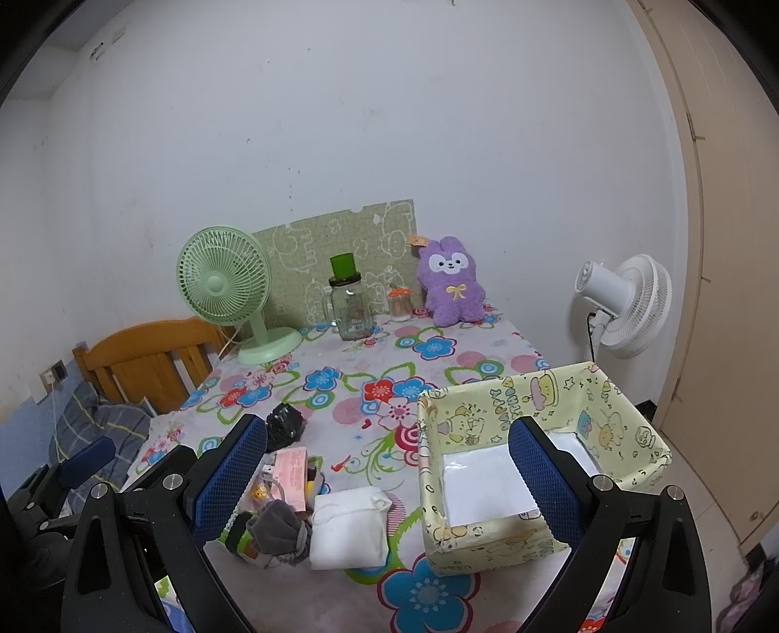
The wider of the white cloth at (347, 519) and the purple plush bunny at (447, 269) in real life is the purple plush bunny.
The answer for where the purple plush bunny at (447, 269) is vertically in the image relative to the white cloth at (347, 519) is up.
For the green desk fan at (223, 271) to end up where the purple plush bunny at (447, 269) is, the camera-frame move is 45.1 centimeters to the right, 2.2 centimeters up and 13.3 centimeters forward.
